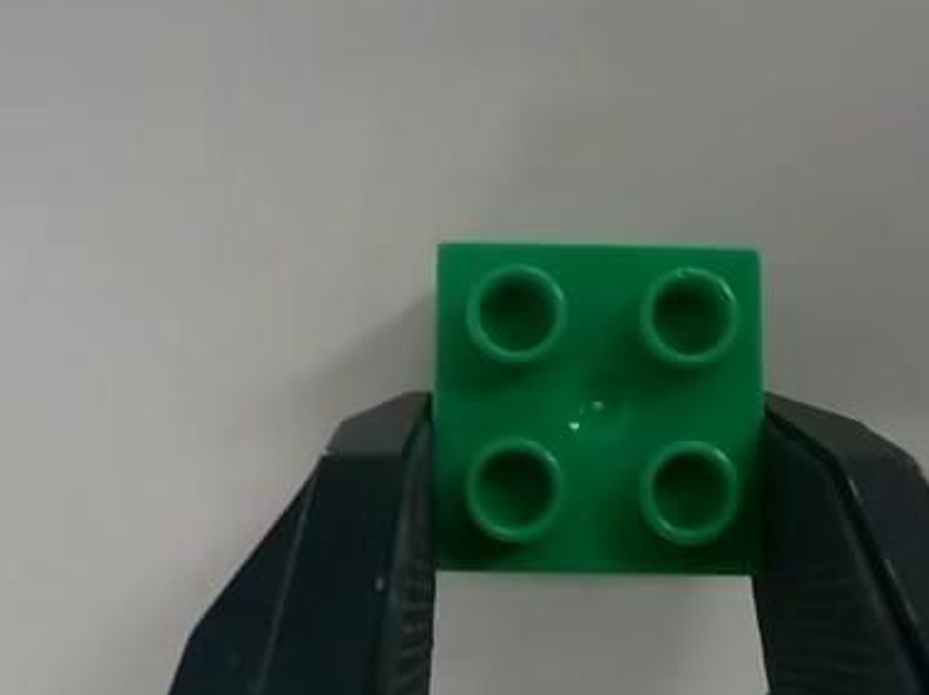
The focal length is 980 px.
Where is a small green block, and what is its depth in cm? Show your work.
Pixel: (600, 368)
Opposite edges: (434, 406), (762, 411)
Size in pixels = √((762 − 434)² + (411 − 406)²) = 328 px
Real size ≈ 3.1 cm
Distance = focal length × real size / size in pixels = 980 × 3.1 / 328 = 9.3 cm
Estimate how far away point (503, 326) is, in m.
0.094
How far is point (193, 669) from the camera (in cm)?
6.4
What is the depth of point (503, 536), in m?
0.089
